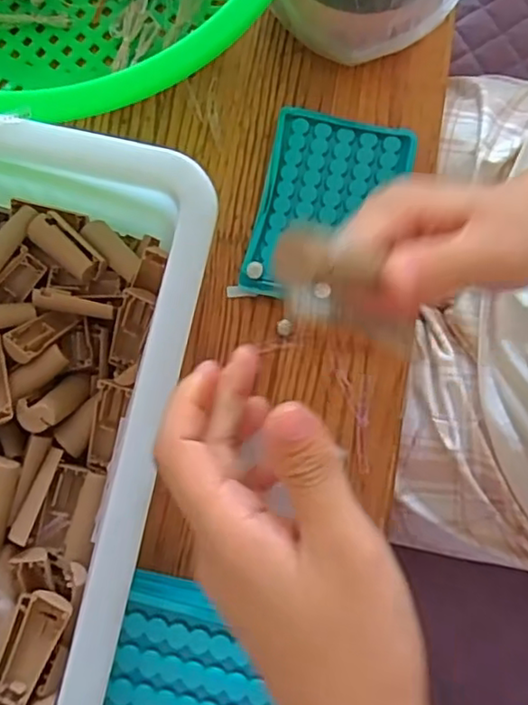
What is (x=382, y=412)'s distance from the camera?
1.377ft

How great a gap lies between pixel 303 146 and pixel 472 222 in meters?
0.21

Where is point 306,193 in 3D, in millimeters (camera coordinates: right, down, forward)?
(28, -111, 415)

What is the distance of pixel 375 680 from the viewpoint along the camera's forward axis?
0.662 ft

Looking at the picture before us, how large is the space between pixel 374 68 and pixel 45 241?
0.845ft

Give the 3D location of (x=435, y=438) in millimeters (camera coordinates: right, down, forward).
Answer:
(112, 49, 447)

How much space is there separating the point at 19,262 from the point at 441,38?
328mm

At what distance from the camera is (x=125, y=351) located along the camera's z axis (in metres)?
0.38

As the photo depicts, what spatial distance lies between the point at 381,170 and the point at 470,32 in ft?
0.73

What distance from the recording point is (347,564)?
0.21m

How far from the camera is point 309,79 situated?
431mm

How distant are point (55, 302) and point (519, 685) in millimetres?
415

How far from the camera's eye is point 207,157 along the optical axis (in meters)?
0.42

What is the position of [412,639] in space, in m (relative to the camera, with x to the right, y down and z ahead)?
(0.041, 0.077, 0.205)

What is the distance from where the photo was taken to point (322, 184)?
0.41 meters

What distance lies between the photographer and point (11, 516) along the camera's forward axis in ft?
1.18

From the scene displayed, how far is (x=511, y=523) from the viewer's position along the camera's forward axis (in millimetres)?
454
